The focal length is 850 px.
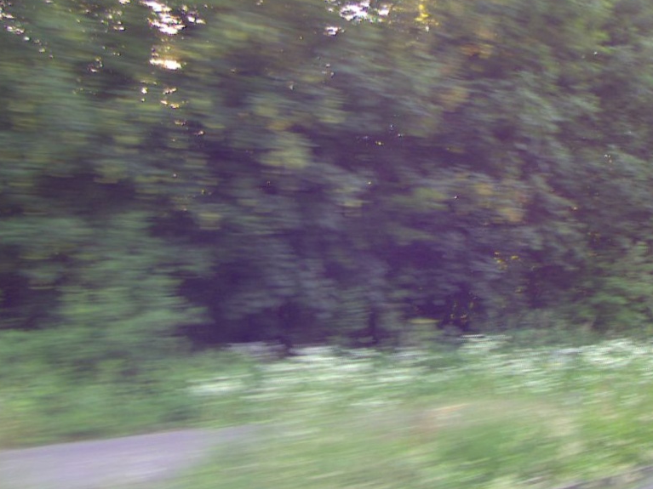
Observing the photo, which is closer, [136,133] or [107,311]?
[107,311]

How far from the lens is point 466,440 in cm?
705

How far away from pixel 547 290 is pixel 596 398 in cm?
1087

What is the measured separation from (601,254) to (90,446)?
1383cm

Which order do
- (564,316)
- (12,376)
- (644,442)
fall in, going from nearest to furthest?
1. (644,442)
2. (12,376)
3. (564,316)

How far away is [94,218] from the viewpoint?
39.6 ft

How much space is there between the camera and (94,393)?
9874 mm

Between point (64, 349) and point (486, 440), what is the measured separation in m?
5.60

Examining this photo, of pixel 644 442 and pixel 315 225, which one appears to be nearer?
pixel 644 442

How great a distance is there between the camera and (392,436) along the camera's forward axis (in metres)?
7.27

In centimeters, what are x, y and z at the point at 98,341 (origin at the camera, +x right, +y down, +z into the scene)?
(-293, 120, 1069)

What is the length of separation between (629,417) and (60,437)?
240 inches

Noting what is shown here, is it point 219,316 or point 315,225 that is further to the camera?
point 219,316

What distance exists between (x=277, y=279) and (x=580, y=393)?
5.24 metres

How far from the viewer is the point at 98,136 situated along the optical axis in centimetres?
1119

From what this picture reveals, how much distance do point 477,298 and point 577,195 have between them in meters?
3.01

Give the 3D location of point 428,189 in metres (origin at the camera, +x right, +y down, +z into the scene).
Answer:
(1.63, -0.85, 13.81)

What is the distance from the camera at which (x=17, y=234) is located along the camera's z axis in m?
11.9

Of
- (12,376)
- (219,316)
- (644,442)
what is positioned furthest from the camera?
(219,316)

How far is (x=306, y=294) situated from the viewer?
13.3 metres

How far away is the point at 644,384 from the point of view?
27.8 feet

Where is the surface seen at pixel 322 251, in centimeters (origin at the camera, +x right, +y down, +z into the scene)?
(-10, 13, 1559)

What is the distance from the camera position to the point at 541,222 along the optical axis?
55.7 feet
